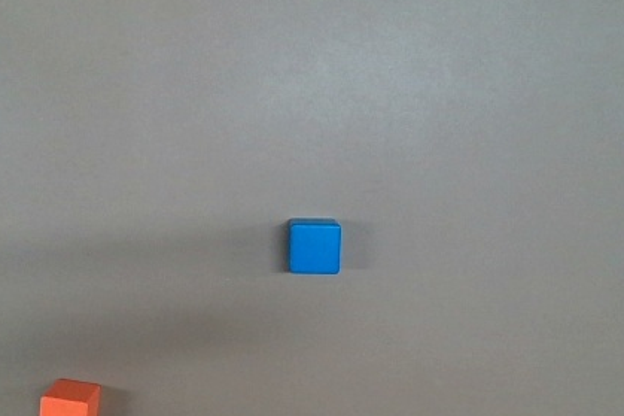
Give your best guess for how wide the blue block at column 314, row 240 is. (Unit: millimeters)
Maybe 50 mm.

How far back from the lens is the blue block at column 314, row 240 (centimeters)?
Roughly 57 cm.

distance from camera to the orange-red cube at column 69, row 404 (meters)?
The orange-red cube at column 69, row 404 sits about 0.60 m away.

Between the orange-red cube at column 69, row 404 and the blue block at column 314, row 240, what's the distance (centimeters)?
Close to 31 cm.

